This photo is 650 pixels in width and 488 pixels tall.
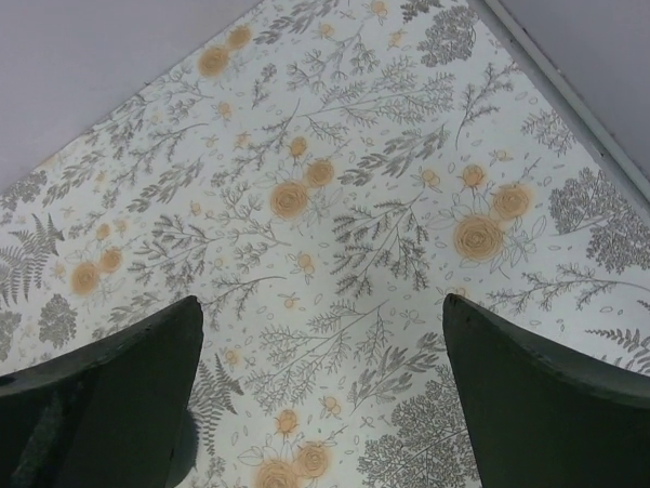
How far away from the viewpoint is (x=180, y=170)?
47.5cm

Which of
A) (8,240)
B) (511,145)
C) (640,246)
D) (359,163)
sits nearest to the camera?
(640,246)

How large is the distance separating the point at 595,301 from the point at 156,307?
0.408 metres

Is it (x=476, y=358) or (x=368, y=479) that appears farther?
(x=368, y=479)

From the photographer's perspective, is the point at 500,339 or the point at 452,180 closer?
the point at 500,339

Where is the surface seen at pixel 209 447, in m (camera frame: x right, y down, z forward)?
(-0.110, 0.193, 0.396)

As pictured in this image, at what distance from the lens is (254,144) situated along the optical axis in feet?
1.479

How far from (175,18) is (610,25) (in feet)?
1.349

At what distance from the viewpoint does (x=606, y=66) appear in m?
0.317

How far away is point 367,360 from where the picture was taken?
36.8cm

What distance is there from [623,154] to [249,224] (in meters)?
0.335

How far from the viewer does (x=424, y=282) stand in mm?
367

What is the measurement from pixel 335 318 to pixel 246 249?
117 mm

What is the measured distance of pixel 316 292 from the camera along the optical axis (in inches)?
15.57

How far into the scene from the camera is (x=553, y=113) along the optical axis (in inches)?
14.30

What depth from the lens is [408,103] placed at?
1.332 ft

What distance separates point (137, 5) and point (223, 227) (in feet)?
0.801

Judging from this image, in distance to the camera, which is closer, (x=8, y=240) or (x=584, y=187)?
(x=584, y=187)

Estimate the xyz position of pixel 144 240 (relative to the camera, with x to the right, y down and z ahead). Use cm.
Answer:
(-20.1, -0.4, 47.0)

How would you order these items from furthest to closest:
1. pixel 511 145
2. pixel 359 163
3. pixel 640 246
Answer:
pixel 359 163
pixel 511 145
pixel 640 246

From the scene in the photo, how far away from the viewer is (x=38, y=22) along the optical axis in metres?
0.409

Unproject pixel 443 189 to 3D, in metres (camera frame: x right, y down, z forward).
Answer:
(0.106, -0.048, 0.379)

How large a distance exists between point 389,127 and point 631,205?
21.1 cm
